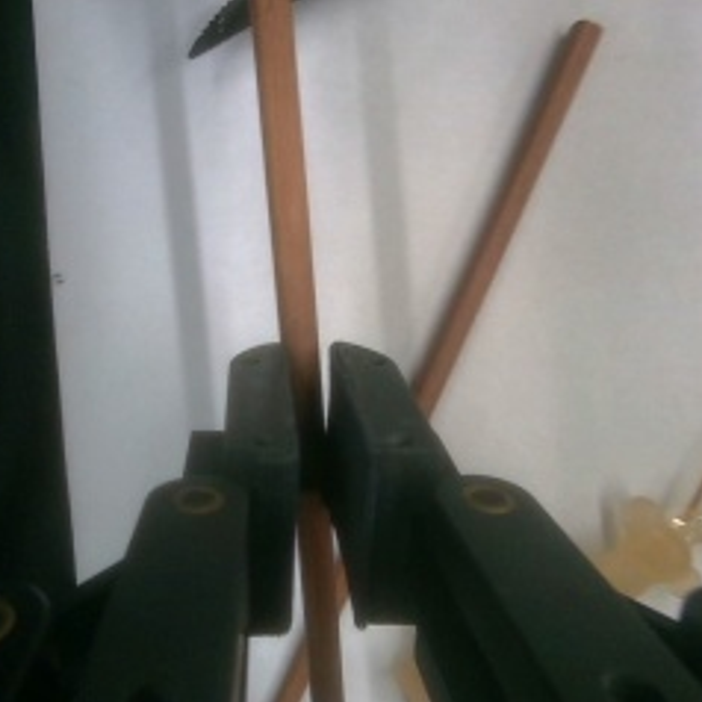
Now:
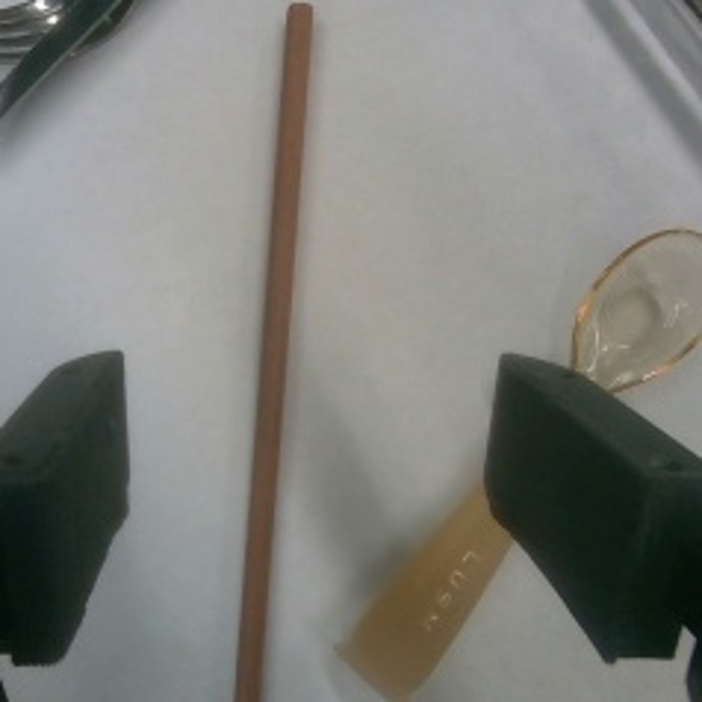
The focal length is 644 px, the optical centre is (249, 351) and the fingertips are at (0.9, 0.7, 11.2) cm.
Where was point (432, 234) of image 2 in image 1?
[616, 322]
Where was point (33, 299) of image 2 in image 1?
[210, 239]
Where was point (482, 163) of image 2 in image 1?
[693, 269]
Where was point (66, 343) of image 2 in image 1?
[229, 297]
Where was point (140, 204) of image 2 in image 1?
[346, 179]
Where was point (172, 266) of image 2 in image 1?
[356, 258]
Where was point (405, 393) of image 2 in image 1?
[529, 464]
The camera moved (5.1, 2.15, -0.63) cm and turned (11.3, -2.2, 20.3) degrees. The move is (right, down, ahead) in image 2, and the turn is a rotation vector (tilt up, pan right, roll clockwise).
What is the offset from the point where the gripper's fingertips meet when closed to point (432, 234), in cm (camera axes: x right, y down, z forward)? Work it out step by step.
Match in image 1: (616, 322)
Lens distortion: small
Corrected for the turn = (616, 322) rotated by (-11.3, 2.2, -20.3) degrees = (634, 315)
Shift in x = 634 - 432 = 202 px
Pixels from centre = 634 - 249 = 385 px
Depth = (focal length * move right - pixels from centre * move ahead) / shift = (644 * 5.1 - 385 * (-0.63)) / 202 = (3284.4 - (-242.55)) / 202 = 3526.95 / 202 = 17.5 cm
Right of the camera = (x - centre x) * depth / focal length = (432 - 249) * 17.5 / 644 = 5.0 cm
Down from the camera = (y - centre y) * depth / focal length = (234 - 351) * 17.5 / 644 = -3.2 cm
From the fingertips = (right, down, depth) - fingertips = (5.0, -3.2, 17.5) - (0.9, 0.7, 11.2) = (4.1, -3.9, 6.3) cm
Between the fingers? no
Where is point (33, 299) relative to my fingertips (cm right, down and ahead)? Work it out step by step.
Match in image 1: (210, 239)
Lens distortion: small
Corrected for the turn = (210, 239) rotated by (-11.3, 2.2, -20.3) degrees = (221, 380)
Shift in x = 221 - 33 = 188 px
Pixels from centre = 221 - 249 = -28 px
Depth = (focal length * move right - pixels from centre * move ahead) / shift = (644 * 5.1 - (-28) * (-0.63)) / 188 = (3284.4 - 17.64) / 188 = 3266.76 / 188 = 17.4 cm
Right of the camera = (x - centre x) * depth / focal length = (33 - 249) * 17.4 / 644 = -5.8 cm
Down from the camera = (y - centre y) * depth / focal length = (299 - 351) * 17.4 / 644 = -1.4 cm
From the fingertips = (right, down, depth) - fingertips = (-5.8, -1.4, 17.4) - (0.9, 0.7, 11.2) = (-6.7, -2.1, 6.2) cm
Between the fingers? no
